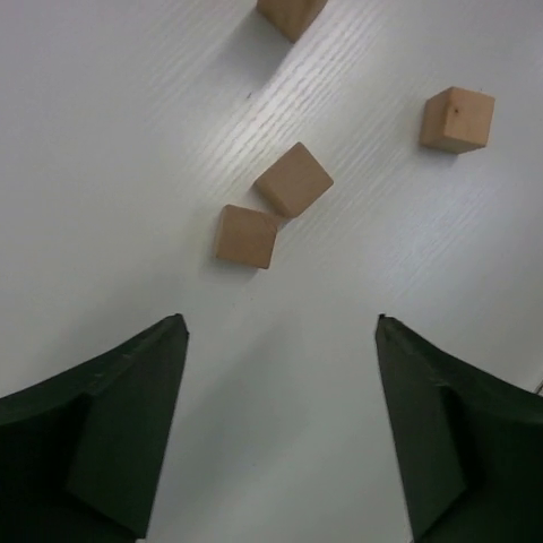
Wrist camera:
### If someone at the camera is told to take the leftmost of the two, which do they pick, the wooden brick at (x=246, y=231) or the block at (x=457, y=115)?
the wooden brick

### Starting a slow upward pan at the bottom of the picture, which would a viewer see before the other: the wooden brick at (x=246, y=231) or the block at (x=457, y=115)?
the wooden brick

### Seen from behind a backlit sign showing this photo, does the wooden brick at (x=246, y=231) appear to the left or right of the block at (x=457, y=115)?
right

